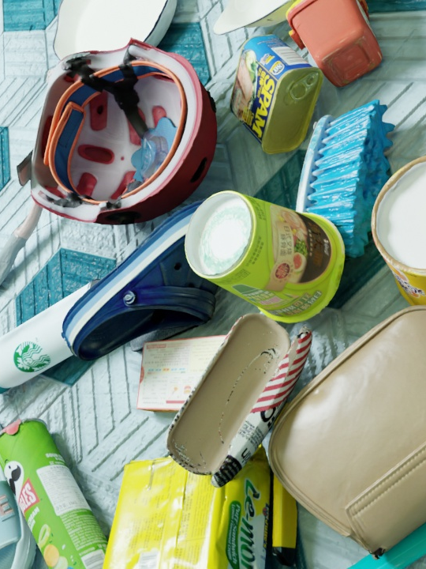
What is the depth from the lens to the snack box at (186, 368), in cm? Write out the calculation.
Edges: (143, 347), (220, 347)
Actual size parallel to the image plane ≈ 8.1 cm
Size in pixels = 220 - 143 = 77 px
Focal length ≈ 720 px
Distance from the camera = focal length · actual size / size in pixels = 720 · 8.1 / 77 = 75.7 cm
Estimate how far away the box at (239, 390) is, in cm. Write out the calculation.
Edges: (311, 329), (213, 485)
Actual size parallel to the image plane ≈ 16.6 cm
Size in pixels = √((311 - 213)² + (485 - 329)²) = 184 px
Distance from the camera = focal length · actual size / size in pixels = 720 · 16.6 / 184 = 65.0 cm
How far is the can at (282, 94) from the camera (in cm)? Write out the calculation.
Edges: (274, 34), (274, 153)
Actual size parallel to the image plane ≈ 13.0 cm
Size in pixels = 153 - 34 = 119 px
Distance from the camera = focal length · actual size / size in pixels = 720 · 13.0 / 119 = 78.7 cm
